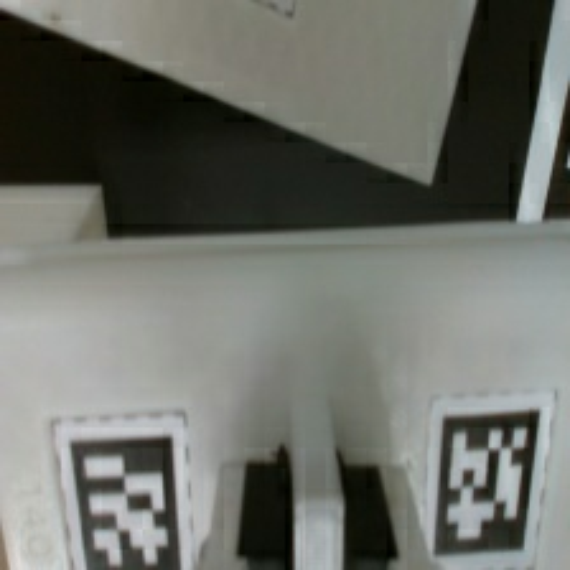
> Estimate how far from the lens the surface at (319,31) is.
It's about 108 millimetres away.
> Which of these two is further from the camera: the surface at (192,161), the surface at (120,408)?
the surface at (192,161)
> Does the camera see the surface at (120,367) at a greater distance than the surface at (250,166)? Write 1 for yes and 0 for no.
0
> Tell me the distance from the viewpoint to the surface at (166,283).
Approximately 75 millimetres.
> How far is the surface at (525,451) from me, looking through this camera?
Its depth is about 83 millimetres.
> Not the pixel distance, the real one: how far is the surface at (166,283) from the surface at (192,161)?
I'd say 75 millimetres.
